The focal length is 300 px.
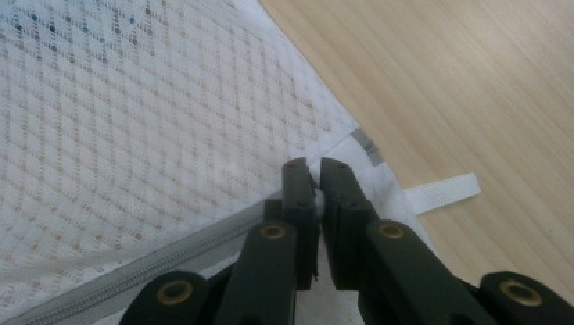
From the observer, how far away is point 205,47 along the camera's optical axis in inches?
5.70

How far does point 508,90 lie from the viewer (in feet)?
0.496

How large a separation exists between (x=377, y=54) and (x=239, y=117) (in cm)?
7.5

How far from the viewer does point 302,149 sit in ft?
0.451

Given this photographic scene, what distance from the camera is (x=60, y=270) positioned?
0.097 meters

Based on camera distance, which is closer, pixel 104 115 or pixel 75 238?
pixel 75 238

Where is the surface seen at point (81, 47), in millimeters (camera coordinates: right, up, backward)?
(-95, 53, -137)

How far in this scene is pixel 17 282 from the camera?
95 mm

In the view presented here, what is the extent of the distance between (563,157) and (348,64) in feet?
0.371

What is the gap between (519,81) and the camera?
153 millimetres

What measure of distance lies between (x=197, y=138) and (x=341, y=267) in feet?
0.300

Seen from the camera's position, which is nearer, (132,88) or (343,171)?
(343,171)

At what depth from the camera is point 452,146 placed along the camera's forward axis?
14.1cm

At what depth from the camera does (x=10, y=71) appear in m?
0.131

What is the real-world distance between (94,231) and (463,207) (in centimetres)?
15.0

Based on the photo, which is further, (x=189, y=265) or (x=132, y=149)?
(x=132, y=149)

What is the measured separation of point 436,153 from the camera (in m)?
0.139

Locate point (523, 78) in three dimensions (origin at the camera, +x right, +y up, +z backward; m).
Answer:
(0.121, 0.043, -0.154)

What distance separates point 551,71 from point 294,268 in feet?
0.592

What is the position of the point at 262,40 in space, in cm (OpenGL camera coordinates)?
(-1.2, 6.0, -14.9)

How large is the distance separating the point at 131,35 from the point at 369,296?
148 millimetres
